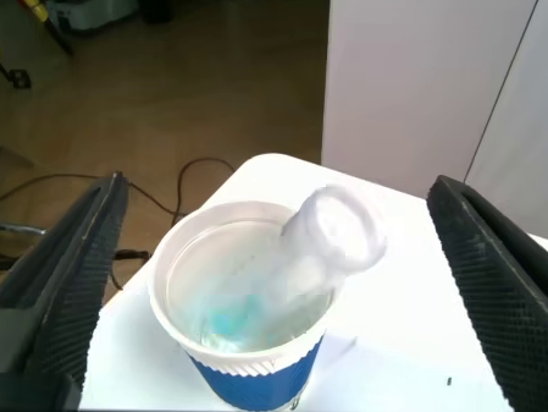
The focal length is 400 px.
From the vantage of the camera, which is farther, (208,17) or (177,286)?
(208,17)

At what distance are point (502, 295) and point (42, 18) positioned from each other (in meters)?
2.710

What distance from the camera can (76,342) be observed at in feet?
0.272

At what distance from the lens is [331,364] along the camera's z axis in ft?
0.714

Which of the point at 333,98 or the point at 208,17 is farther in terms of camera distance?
the point at 208,17

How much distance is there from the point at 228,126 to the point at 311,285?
5.401ft

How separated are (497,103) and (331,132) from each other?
1.221ft

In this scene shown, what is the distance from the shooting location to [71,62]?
2.313 m

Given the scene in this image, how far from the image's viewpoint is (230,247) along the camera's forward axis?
0.169 m

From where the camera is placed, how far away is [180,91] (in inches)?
78.20

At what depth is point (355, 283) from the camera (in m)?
0.253

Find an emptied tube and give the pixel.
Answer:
(328,243)

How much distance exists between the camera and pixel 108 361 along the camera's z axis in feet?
0.726

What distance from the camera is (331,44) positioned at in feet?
2.798

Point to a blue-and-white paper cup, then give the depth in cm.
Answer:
(248, 302), 15.2 cm

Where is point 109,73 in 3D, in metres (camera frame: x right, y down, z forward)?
(-0.944, -0.757, 2.175)

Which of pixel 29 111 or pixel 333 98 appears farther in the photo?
pixel 29 111

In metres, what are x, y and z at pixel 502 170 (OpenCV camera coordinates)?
(0.573, -0.090, 1.039)

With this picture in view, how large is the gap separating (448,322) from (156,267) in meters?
0.171
